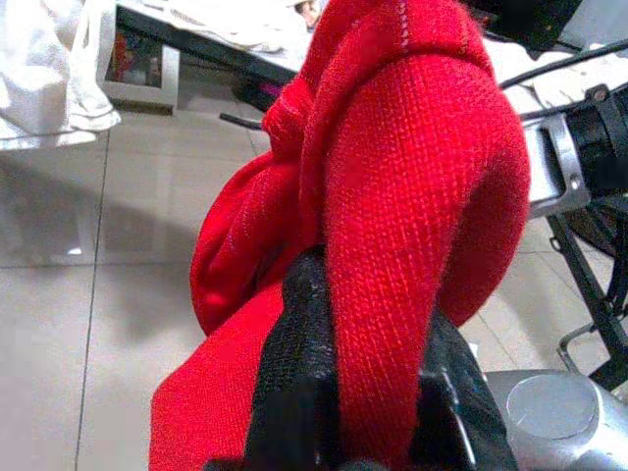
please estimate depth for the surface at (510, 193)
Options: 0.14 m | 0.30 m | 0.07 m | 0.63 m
0.07 m
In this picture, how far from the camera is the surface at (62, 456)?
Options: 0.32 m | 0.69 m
0.69 m
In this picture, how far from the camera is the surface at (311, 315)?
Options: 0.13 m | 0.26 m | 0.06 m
0.06 m
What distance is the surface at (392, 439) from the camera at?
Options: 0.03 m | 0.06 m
0.06 m
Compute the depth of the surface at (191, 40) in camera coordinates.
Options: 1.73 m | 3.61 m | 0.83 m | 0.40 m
0.40 m
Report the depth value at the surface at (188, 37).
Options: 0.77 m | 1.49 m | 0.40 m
0.40 m
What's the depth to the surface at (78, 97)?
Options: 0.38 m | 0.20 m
0.38 m
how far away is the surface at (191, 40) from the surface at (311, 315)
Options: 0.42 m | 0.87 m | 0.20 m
0.42 m
